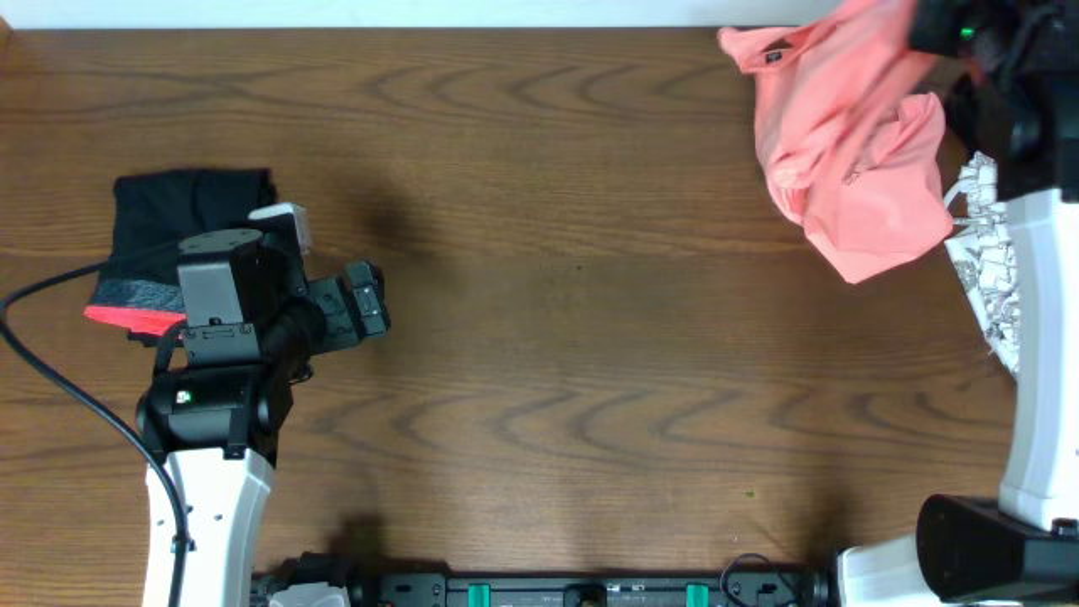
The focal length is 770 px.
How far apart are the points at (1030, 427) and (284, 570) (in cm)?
59.9
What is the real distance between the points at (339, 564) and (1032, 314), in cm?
58.2
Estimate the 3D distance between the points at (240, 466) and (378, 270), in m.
0.286
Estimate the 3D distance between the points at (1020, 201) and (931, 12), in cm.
18.6
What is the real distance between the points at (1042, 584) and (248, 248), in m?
0.516
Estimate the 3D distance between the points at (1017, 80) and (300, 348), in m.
0.517
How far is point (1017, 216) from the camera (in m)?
0.431
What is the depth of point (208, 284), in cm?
51.8
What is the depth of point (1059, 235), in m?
0.400
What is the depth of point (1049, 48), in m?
0.421
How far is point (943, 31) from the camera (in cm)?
54.7
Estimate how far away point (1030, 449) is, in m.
0.421
